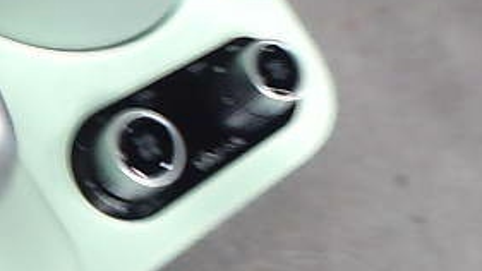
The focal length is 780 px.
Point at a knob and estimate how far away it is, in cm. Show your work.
Pixel: (139, 146)
Edges: (95, 154), (186, 154)
Size in the image = 186 - 95 = 91 px
True size ~ 3.7 cm
Depth = focal length * true size / size in the image = 780 * 3.7 / 91 = 31.7 cm
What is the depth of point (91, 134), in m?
0.318
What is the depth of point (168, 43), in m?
0.363
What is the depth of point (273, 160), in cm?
37.0
